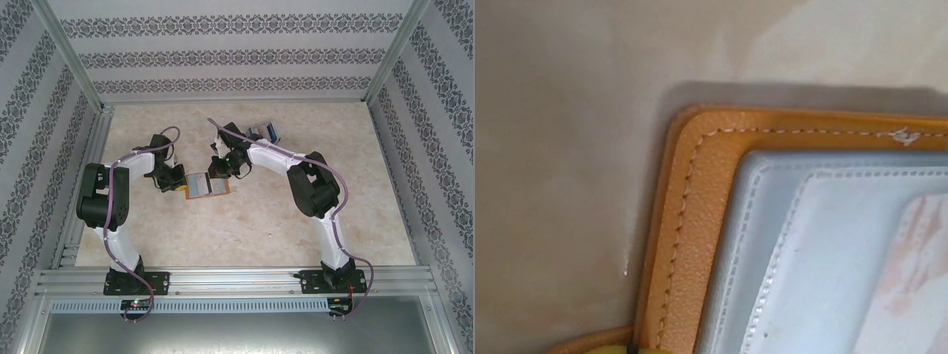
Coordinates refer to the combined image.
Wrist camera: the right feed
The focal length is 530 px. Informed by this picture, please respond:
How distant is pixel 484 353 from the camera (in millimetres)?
79

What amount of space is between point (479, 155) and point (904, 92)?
77 mm

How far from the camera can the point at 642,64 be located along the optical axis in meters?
0.074

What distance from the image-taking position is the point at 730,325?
0.311ft

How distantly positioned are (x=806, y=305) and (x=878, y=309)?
0.019 m

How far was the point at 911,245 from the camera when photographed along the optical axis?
0.106 m

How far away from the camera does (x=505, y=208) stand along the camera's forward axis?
0.234ft

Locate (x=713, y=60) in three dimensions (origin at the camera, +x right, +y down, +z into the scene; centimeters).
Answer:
(0.0, -1.7, 8.0)

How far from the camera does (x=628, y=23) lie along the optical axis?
70 mm

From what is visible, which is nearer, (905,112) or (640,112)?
(640,112)

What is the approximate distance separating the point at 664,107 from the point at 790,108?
0.078 feet

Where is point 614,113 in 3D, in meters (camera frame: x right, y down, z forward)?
(-0.014, -0.009, 0.074)

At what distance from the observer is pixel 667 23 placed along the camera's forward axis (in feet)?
0.240

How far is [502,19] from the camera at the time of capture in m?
0.061

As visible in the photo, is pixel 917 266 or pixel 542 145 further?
pixel 917 266
